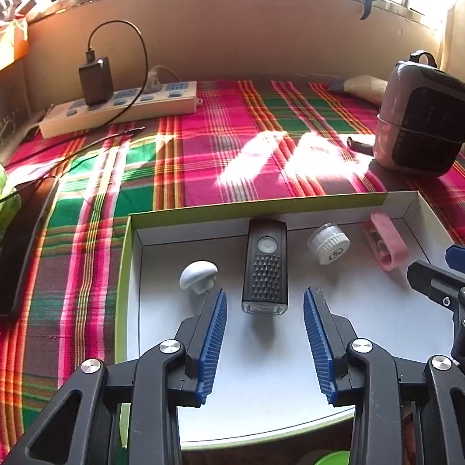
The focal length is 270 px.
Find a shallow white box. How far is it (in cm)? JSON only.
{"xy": [160, 231], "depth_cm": 18.5}
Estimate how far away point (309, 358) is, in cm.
15.1
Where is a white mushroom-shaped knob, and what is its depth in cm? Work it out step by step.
Position in the image: (198, 275)
Edge pixels: (194, 292), (204, 260)
Size in the image = sqrt((204 - 194)**2 + (292 - 260)**2) = 34 px
Physical size ~ 2.1 cm
Depth = focal length * physical size / size in the image = 270 * 2.1 / 34 = 16.7 cm
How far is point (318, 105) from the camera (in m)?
0.40
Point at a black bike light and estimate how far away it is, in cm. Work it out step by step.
Position in the image: (266, 268)
Edge pixels: (245, 267), (287, 267)
Size in the image = 287 - 245 = 42 px
Physical size ~ 2.7 cm
Depth = focal length * physical size / size in the image = 270 * 2.7 / 42 = 17.4 cm
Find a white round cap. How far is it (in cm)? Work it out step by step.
Position in the image: (327, 244)
Edge pixels: (313, 254), (343, 232)
Size in the image = sqrt((343 - 313)**2 + (254 - 232)**2) = 37 px
Physical size ~ 2.6 cm
Depth = focal length * physical size / size in the image = 270 * 2.6 / 37 = 19.0 cm
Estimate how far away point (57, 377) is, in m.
0.12
